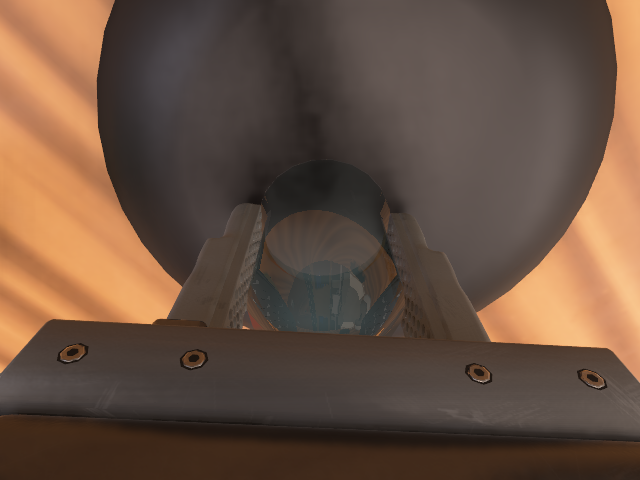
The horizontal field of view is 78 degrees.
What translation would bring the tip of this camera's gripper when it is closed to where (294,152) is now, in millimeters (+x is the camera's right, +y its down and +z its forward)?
(-12, -30, -8)

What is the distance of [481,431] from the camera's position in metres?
0.062

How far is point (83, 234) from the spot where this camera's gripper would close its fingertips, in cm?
12.4

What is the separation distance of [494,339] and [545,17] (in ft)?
0.549

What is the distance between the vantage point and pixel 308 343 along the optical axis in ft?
0.245

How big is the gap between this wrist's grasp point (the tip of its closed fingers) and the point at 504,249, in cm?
8.3

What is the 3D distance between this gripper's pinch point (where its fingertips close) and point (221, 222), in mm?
45

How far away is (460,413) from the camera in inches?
2.50

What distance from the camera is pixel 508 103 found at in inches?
5.79

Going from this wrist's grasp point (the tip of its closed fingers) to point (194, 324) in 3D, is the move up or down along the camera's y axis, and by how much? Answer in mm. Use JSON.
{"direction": "down", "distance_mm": 23}

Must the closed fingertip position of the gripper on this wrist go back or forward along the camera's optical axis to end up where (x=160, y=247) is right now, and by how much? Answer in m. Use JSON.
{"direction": "forward", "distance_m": 0.025}

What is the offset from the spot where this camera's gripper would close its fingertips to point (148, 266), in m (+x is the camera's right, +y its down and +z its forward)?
(-0.091, 0.018, 0.043)

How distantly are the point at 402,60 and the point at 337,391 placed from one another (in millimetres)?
118

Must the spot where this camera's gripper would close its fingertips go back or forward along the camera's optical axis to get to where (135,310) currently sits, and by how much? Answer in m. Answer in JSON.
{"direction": "forward", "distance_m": 0.058}

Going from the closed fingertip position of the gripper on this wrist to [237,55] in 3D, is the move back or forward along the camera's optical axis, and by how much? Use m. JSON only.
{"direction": "back", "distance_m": 0.025}

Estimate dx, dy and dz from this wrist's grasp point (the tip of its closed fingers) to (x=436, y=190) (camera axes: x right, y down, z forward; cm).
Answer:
(4.6, -1.6, 0.0)

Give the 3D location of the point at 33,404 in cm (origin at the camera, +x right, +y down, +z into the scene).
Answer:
(-4.3, 2.5, 6.0)

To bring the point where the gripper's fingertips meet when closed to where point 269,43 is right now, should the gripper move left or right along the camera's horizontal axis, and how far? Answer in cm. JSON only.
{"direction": "left", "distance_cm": 1.9}

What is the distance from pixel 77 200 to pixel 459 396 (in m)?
0.190

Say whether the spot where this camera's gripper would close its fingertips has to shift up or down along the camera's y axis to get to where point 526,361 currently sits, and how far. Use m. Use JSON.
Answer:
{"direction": "down", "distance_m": 0.027}
